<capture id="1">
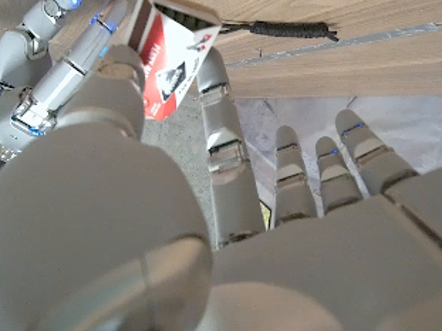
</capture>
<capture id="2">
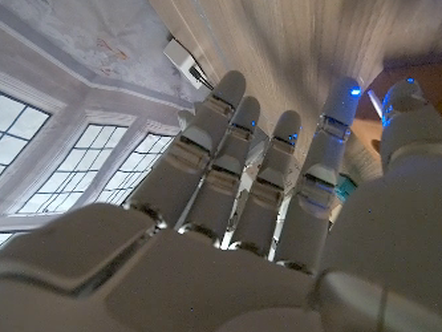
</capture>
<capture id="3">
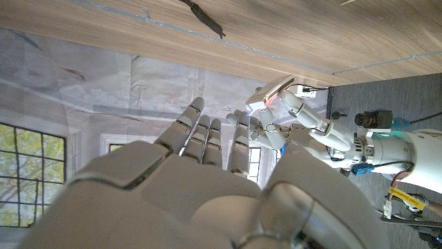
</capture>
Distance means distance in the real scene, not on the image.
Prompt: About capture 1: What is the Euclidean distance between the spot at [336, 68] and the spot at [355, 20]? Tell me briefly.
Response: roughly 7 in

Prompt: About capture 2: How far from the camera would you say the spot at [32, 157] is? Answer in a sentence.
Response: The depth is 29 in.

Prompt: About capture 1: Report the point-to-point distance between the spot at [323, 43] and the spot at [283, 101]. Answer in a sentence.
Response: That's roughly 17 in.

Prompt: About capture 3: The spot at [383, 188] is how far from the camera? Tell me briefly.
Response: Maybe 55 in.

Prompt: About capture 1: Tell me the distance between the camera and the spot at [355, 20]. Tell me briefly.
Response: Roughly 11 in from the viewpoint.

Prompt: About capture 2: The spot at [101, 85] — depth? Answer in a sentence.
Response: Its depth is about 30 in.

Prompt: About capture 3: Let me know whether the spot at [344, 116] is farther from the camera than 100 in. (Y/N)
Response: N

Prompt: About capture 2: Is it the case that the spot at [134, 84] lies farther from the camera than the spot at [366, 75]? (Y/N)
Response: Y

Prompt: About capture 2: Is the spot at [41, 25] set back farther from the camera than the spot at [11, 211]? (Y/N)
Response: N

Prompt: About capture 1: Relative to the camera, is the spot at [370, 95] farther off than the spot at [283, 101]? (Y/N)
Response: N

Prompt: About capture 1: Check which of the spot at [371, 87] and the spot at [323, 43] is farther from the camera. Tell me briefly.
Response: Looks like the spot at [371, 87].

